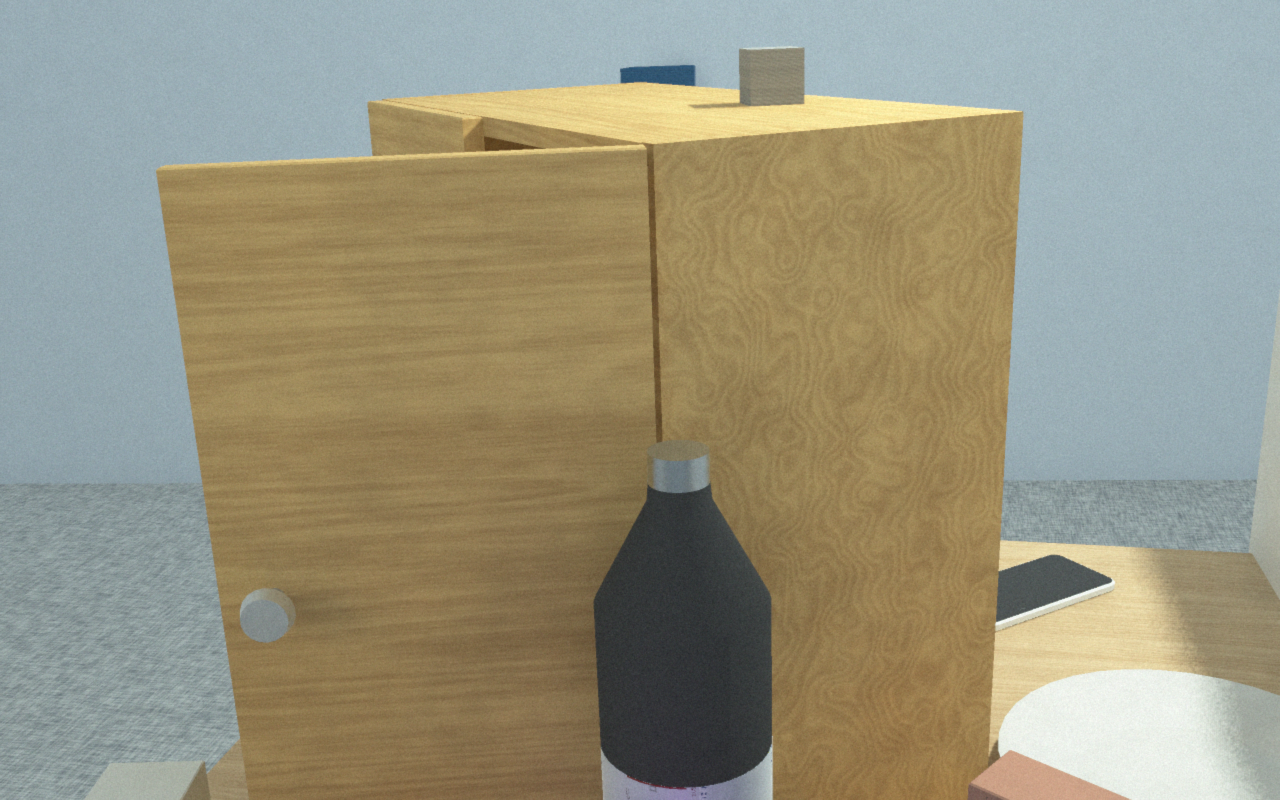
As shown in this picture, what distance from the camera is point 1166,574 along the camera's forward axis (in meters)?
1.153

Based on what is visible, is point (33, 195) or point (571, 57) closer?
point (571, 57)

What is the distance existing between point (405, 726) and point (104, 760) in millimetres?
2043

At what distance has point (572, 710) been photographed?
0.693 meters

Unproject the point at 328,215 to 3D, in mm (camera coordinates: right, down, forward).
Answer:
(-150, -89, 604)

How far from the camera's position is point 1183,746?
2.898ft

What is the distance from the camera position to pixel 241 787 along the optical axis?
88.3 cm

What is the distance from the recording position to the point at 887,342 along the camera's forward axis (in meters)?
0.710

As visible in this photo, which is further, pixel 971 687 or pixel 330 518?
pixel 971 687

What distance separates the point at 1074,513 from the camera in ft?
11.254

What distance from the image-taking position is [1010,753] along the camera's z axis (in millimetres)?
591

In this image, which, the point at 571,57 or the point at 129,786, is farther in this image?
the point at 571,57

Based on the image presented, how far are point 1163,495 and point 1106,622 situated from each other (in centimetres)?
268.6

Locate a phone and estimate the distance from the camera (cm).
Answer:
(1045, 588), 111.6 cm

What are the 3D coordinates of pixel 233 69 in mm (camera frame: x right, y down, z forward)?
(-1133, -921, 3505)

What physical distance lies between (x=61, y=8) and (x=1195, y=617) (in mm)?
3437

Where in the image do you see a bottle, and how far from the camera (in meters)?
[683,648], 0.581 meters

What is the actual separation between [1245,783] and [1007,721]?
0.510 feet

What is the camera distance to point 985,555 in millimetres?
789
